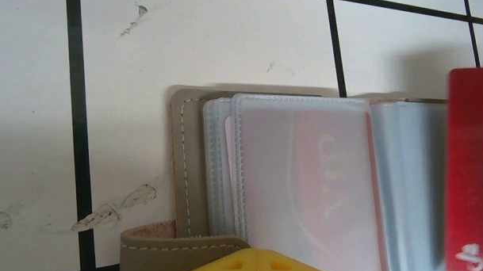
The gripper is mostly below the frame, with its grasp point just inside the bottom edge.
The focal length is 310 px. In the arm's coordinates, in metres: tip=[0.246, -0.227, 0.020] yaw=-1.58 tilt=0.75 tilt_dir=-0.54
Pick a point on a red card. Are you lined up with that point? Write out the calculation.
Red card: pixel (476, 173)
Where the gripper would land, going straight down: (239, 257)
Error right in the picture ≈ 0.085 m
Error up in the picture ≈ 0.029 m
Picture right, in the arm's axes = (cos(yaw), sin(yaw)) = (cos(-1.58), sin(-1.58)) = (-0.009, -1.000)
Picture up, in the arm's axes = (-sin(yaw), cos(yaw)) = (1.000, -0.009)
Move = error right * picture right + error up * picture up = 0.085 * (-0.009, -1.000) + 0.029 * (1.000, -0.009) = (0.028, -0.085) m
Target = tip + move = (0.246, -0.227) + (0.028, -0.085) = (0.274, -0.312) m
Length of the move = sqrt(0.028^2 + (-0.085)^2) = 0.089 m
Lined up (within 0.02 m)? 0.089 >= 0.02, so no
